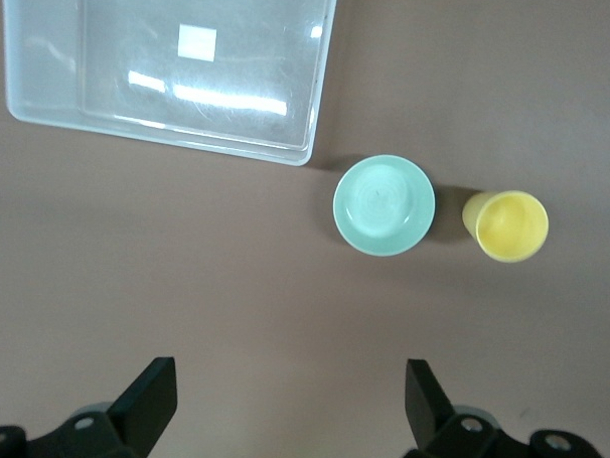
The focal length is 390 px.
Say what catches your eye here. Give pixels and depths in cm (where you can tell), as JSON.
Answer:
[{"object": "yellow cup", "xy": [511, 225], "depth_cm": 45.9}, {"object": "clear plastic box", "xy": [40, 109]}, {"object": "mint-green bowl", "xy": [384, 205], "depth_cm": 50.2}]

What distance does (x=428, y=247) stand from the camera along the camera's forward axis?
512 millimetres

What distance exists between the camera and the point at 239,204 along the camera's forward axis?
51.8cm

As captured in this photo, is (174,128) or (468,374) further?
(468,374)

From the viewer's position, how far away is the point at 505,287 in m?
0.515

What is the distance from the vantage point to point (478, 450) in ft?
0.301

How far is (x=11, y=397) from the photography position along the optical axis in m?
0.614

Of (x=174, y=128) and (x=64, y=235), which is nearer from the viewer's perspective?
(x=174, y=128)

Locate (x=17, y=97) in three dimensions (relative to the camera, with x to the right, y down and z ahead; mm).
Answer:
(-303, -139, 418)

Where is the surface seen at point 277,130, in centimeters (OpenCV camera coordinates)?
(-3.4, -12.4, 49.3)

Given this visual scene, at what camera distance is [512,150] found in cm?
47.6

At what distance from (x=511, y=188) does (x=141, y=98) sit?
0.483 metres

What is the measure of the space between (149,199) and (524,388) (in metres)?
0.589

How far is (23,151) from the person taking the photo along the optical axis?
525 mm

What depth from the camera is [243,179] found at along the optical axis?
0.511 meters

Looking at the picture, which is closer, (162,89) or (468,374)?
(162,89)

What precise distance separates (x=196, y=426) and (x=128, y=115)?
465 mm

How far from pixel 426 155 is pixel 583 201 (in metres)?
0.210
